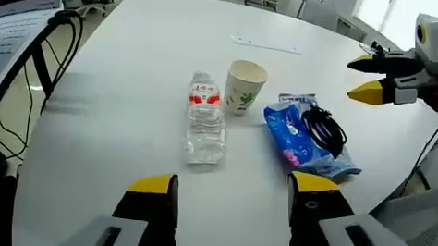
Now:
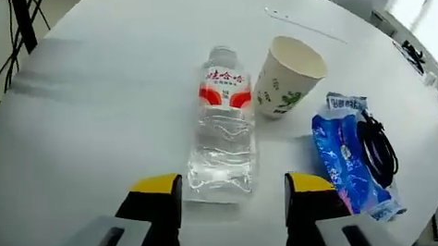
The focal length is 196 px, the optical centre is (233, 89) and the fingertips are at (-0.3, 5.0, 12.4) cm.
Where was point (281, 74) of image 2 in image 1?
[237, 84]
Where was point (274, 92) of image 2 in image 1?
[235, 95]
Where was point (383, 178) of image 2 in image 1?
[331, 148]
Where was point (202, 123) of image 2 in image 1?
[191, 117]
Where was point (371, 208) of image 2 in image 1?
[315, 163]
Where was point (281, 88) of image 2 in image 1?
[238, 92]
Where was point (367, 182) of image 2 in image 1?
[312, 148]
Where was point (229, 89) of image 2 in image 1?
[206, 94]
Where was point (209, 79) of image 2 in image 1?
[194, 91]
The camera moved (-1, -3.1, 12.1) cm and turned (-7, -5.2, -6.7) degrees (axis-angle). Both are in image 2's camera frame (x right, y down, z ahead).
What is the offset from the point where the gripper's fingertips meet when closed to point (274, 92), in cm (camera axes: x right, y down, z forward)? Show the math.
Match in image 1: (235, 95)
Lens distortion: too large to triangulate
Depth by eye ≈ 20.0 cm
Right of the camera ≈ 4.3 cm
Down from the camera ≈ 0.2 cm
Offset = (right, down, depth) − fingertips = (4.3, 0.2, 20.0) − (-0.3, 5.0, 12.4) = (4.6, -4.8, 7.6) cm
Between the fingers? no
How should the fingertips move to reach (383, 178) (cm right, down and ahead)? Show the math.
Match in image 1: (331, 148)
Lens distortion: too large to triangulate
Depth by eye ≈ 19.0 cm
Right of the camera ≈ 20.8 cm
Down from the camera ≈ 12.4 cm
Offset = (right, down, depth) − fingertips = (20.8, 12.4, 19.0) − (-0.3, 5.0, 12.4) = (21.1, 7.4, 6.6) cm
Between the fingers? no
